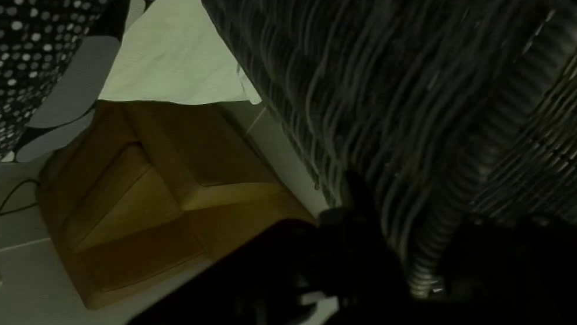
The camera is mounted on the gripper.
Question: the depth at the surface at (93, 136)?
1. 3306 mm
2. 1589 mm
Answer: 2

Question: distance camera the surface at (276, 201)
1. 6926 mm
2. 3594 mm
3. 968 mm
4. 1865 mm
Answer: 4

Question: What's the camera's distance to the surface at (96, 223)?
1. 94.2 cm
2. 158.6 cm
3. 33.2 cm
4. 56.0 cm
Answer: 2

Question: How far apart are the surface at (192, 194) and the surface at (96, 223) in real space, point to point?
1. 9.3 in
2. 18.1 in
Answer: 2

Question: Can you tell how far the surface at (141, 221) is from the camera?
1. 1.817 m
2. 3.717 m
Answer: 1

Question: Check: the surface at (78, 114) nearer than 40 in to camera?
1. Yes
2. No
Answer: 1

